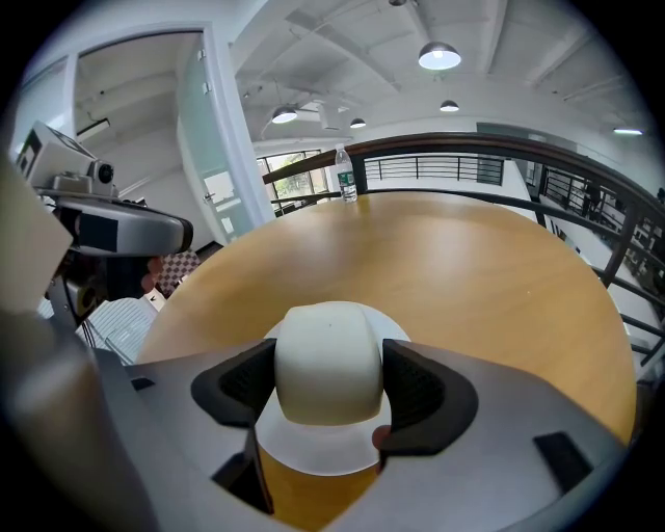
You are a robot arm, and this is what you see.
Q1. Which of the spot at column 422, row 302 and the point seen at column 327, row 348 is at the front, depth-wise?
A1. the point seen at column 327, row 348

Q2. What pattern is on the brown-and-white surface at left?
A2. checkered squares

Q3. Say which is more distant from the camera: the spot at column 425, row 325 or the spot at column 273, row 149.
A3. the spot at column 273, row 149

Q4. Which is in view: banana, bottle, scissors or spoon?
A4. bottle

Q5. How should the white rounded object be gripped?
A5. gently, without squeezing hard

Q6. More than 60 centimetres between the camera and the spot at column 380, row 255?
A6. nope

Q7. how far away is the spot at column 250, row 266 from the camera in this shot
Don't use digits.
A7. thirty-three centimetres

